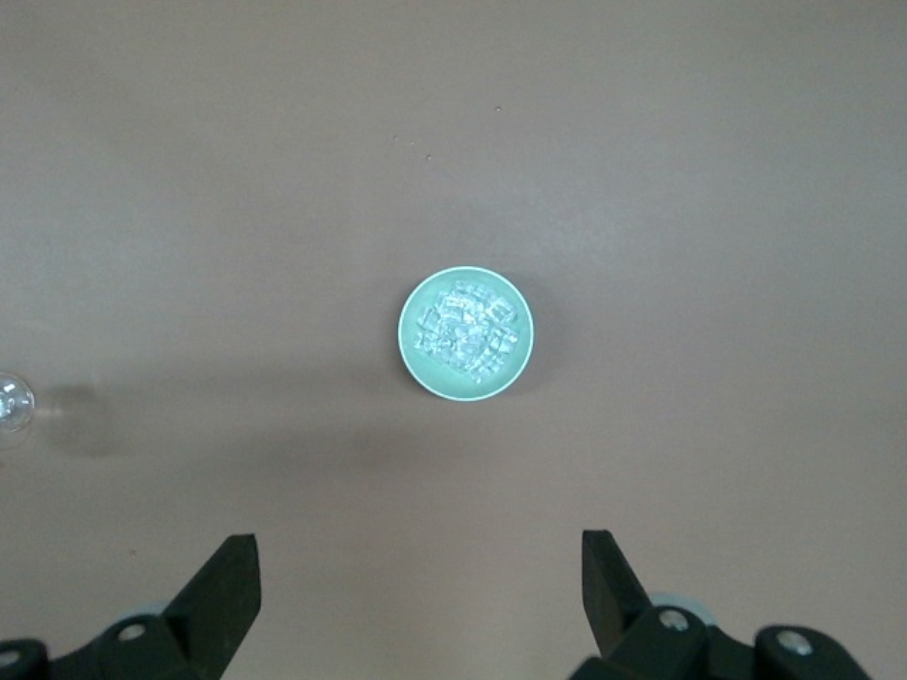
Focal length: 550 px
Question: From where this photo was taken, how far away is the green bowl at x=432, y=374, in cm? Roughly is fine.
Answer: 57 centimeters or so.

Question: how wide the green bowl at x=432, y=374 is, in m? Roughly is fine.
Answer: Probably around 0.14 meters.

